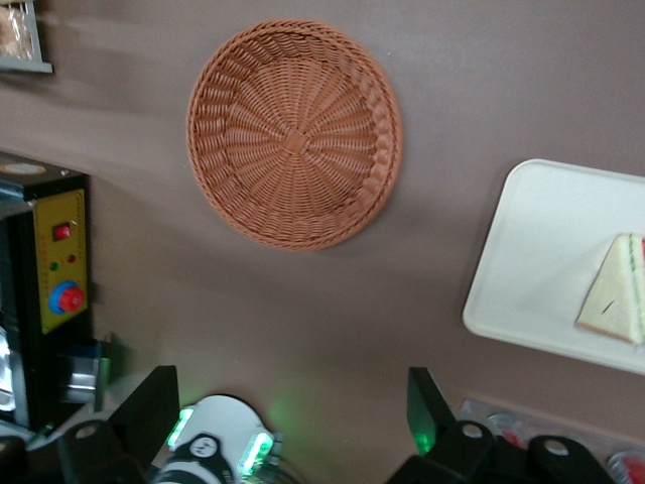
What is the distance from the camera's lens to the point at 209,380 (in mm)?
742

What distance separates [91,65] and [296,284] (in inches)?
18.02

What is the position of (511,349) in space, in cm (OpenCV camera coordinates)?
(28.6, 15.7, 59.7)

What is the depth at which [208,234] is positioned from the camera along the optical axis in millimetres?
641

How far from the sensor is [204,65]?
55.2 centimetres

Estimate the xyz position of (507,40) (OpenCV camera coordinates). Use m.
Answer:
(0.220, -0.250, 0.470)

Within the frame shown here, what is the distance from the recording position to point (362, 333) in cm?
64.1

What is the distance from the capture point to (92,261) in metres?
0.706

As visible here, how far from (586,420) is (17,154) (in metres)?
1.030

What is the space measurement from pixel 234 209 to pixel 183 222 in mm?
121

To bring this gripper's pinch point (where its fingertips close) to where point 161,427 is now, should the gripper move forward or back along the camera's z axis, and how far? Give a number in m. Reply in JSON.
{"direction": "back", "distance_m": 0.030}

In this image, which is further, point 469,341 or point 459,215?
point 469,341

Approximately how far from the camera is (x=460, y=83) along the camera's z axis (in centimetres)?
49.4

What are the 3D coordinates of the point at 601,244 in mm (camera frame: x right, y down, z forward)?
(370, -4, 521)

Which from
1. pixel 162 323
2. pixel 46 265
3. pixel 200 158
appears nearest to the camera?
pixel 200 158

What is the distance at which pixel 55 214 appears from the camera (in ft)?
1.952

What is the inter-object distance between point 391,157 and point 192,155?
0.900 feet

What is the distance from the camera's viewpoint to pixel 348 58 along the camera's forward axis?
0.474m

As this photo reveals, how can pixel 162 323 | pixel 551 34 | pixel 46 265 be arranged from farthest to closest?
pixel 162 323 → pixel 46 265 → pixel 551 34

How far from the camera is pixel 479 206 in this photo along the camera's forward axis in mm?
538

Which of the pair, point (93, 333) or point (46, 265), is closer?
point (46, 265)

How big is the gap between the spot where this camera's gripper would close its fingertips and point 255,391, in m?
0.617

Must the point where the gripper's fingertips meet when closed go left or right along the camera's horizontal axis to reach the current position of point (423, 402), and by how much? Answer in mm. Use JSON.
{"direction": "right", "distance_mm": 43}

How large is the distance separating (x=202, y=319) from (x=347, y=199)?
13.67 inches

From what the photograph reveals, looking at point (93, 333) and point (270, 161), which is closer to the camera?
point (270, 161)

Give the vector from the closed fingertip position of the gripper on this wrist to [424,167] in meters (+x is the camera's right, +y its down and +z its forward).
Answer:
(0.149, -0.161, 0.373)

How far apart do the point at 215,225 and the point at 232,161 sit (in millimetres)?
113
